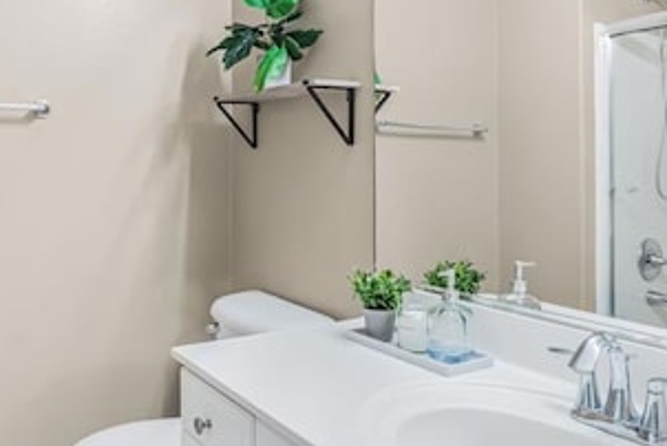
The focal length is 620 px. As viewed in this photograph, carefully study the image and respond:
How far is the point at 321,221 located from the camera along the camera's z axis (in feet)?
5.90

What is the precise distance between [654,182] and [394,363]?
0.57 meters

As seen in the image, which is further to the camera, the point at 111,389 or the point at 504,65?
the point at 111,389

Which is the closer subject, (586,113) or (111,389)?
(586,113)

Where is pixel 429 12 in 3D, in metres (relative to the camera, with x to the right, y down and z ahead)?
(0.22, -0.49, 1.45)

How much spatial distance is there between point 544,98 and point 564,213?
22cm

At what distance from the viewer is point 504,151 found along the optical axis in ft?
4.33

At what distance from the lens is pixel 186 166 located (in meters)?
2.09

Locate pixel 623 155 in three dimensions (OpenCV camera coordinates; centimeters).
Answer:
(48, -12, 112)

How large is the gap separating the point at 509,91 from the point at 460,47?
0.55 ft

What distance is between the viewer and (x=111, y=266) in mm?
1954

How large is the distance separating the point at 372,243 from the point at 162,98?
0.90 meters

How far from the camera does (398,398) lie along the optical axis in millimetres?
1122

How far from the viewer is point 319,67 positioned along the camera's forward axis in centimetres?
176

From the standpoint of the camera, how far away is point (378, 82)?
61.8 inches

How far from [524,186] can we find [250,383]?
0.66 m

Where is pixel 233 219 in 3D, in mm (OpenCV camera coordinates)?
(-367, -16, 2198)

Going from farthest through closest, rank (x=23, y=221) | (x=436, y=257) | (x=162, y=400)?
(x=162, y=400) → (x=23, y=221) → (x=436, y=257)

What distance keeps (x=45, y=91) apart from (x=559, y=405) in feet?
5.15

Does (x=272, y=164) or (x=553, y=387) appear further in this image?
(x=272, y=164)

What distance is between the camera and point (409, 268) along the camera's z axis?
60.7 inches

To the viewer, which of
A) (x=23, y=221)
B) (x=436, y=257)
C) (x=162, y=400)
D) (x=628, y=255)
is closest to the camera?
(x=628, y=255)

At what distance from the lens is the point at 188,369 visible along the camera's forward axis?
49.3 inches
